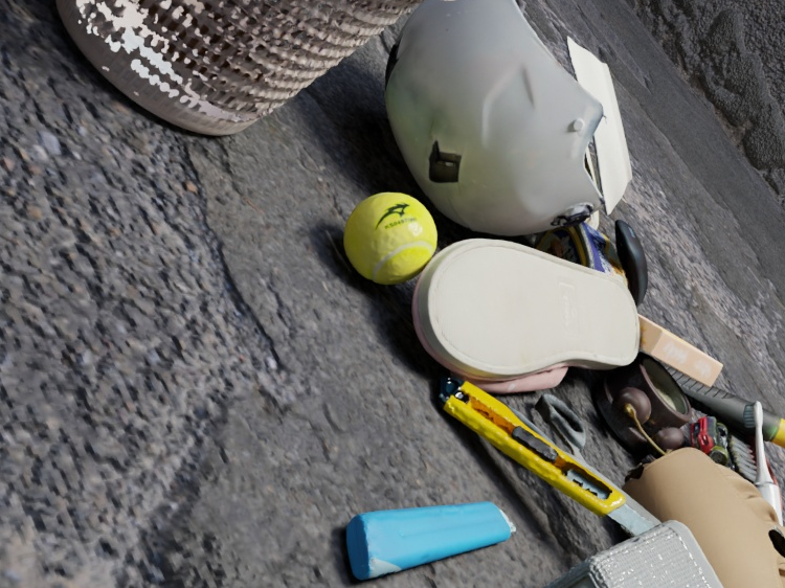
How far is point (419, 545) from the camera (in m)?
0.547
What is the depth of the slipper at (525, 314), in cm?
76.0
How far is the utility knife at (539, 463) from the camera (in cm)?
65.1
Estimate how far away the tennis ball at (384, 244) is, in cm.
67.8
